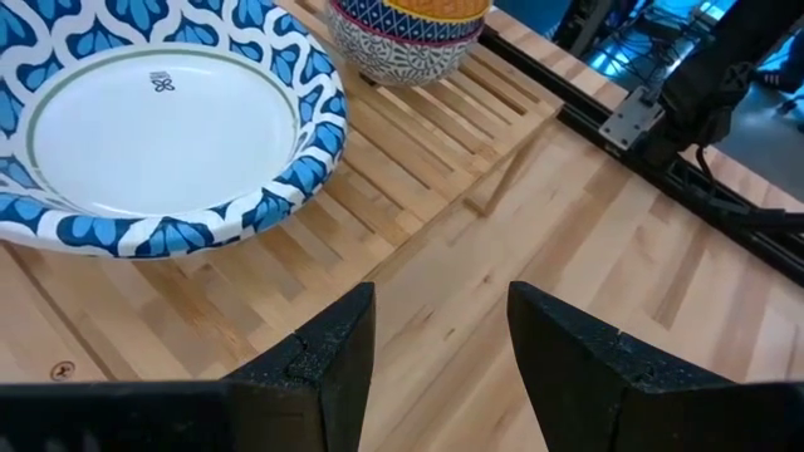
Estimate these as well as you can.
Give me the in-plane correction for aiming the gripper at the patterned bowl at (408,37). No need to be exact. 1 centimetre to the left and 8 centimetres up.
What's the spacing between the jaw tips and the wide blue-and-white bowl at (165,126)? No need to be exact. Close to 21 centimetres.
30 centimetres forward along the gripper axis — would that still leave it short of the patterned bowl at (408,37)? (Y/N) N
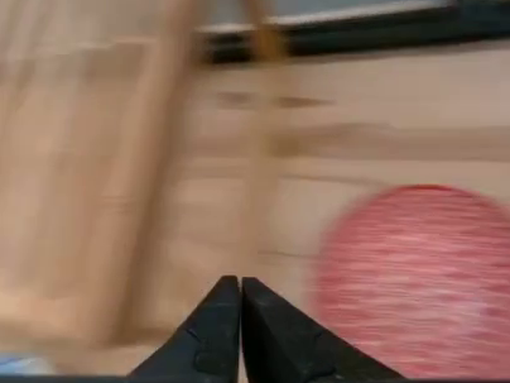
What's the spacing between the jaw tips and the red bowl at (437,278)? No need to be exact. Close to 22 centimetres.
